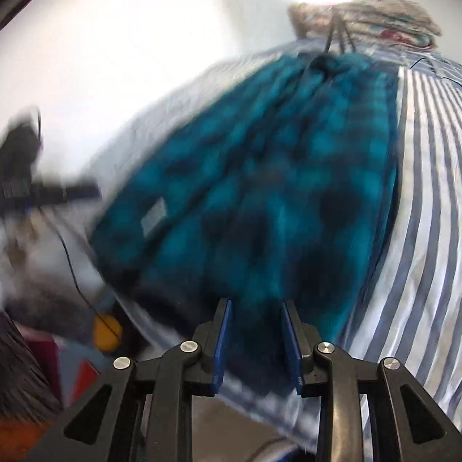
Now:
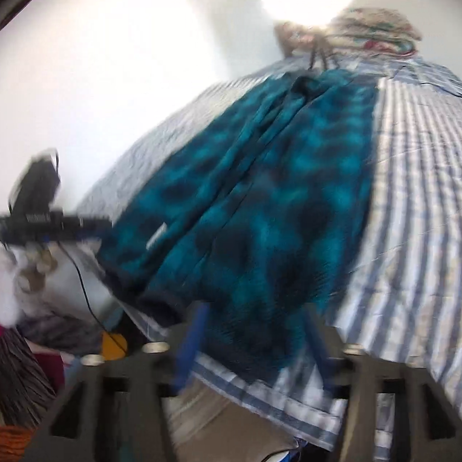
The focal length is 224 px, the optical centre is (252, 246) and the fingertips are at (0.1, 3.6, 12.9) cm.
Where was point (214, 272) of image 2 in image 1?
[222, 264]
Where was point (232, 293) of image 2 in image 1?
[243, 290]
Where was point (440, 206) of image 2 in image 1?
out of view
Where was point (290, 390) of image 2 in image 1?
[303, 403]
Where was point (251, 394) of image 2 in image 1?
[260, 405]
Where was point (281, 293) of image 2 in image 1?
[299, 292]
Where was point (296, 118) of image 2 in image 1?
[316, 96]
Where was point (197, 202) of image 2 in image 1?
[203, 179]
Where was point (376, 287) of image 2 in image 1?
[403, 292]
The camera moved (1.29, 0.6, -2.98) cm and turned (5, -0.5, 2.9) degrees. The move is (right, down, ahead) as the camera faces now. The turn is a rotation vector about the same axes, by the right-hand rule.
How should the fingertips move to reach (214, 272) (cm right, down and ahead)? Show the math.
Same point in image 1: (222, 264)
Lens distortion: small
Without the rotation = (222, 264) rotated by (-5, 0.5, -2.9) degrees = (225, 285)
Shift in y = 285 - 272 = 13 px
Pixels from centre = 285 - 246 = 39 px
Depth = (focal length * move down - pixels from centre * move ahead) / shift = (224 * 0.6 - 39 * (-2.98)) / 13 = (134.4 - (-116.22)) / 13 = 250.62 / 13 = 19.3 cm
Right of the camera = (x - centre x) * depth / focal length = (214 - 252) * 19.3 / 224 = -3.3 cm
Down from the camera = (y - centre y) * depth / focal length = (272 - 246) * 19.3 / 224 = 2.2 cm
Offset = (right, down, depth) - fingertips = (-3.3, 2.2, 19.3) - (0.1, 3.6, 12.9) = (-3.4, -1.4, 6.4) cm
Would the fingertips close on that exact spot? no
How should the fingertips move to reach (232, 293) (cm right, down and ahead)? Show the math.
Same point in image 1: (243, 290)
Lens distortion: small
Without the rotation = (243, 290) rotated by (-5, 0.5, -2.9) degrees = (248, 311)
Shift in y = 311 - 293 = 18 px
Pixels from centre = 311 - 246 = 65 px
Depth = (focal length * move down - pixels from centre * move ahead) / shift = (224 * 0.6 - 65 * (-2.98)) / 18 = (134.4 - (-193.7)) / 18 = 328.1 / 18 = 18.2 cm
Right of the camera = (x - centre x) * depth / focal length = (232 - 252) * 18.2 / 224 = -1.6 cm
Down from the camera = (y - centre y) * depth / focal length = (293 - 246) * 18.2 / 224 = 3.8 cm
Offset = (right, down, depth) - fingertips = (-1.6, 3.8, 18.2) - (0.1, 3.6, 12.9) = (-1.7, 0.2, 5.3) cm
Would the fingertips close on that exact spot? no
